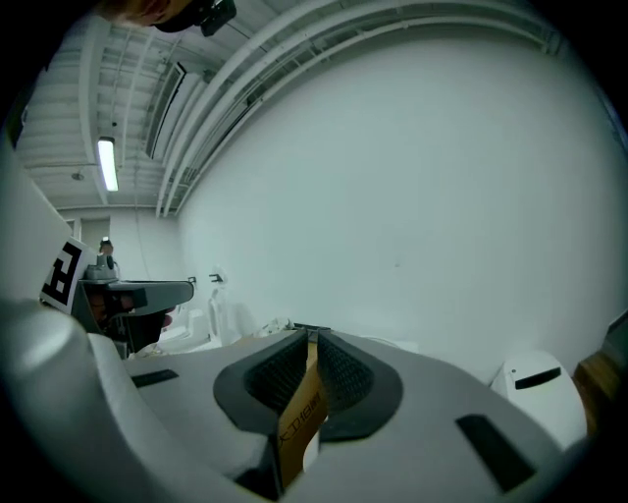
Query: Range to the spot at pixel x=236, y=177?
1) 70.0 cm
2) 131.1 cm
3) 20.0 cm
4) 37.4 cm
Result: 2) 131.1 cm
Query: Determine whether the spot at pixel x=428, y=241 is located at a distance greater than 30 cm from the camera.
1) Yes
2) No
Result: 1) Yes
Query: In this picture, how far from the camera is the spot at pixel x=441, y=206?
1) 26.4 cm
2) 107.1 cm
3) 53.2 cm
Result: 3) 53.2 cm
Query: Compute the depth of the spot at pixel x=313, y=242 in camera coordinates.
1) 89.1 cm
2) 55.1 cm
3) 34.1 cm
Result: 1) 89.1 cm
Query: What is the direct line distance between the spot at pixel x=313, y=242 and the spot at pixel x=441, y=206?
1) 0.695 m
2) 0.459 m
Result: 1) 0.695 m
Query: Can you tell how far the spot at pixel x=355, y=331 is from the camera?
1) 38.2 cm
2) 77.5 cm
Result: 2) 77.5 cm
